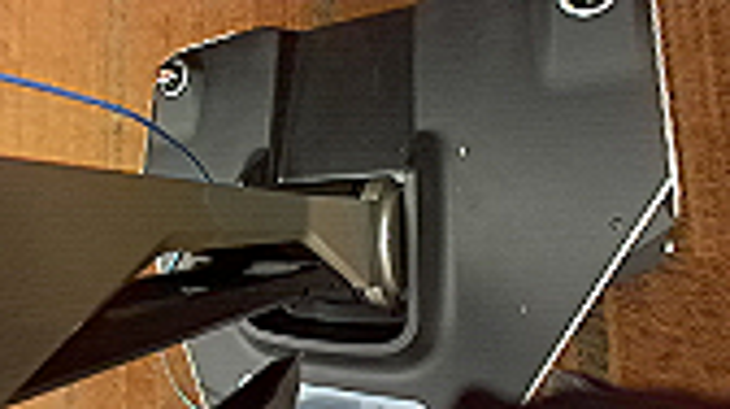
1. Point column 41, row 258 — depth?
About 118 millimeters
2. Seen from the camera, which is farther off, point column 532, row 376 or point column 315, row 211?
Point column 532, row 376
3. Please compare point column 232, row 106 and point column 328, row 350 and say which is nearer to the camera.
Point column 328, row 350
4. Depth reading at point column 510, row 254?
About 367 millimeters
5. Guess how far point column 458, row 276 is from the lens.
About 375 millimeters
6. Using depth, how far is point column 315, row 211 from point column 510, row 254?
About 201 millimeters
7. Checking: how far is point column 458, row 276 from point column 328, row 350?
About 147 millimeters
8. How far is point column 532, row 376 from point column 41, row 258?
About 360 millimeters
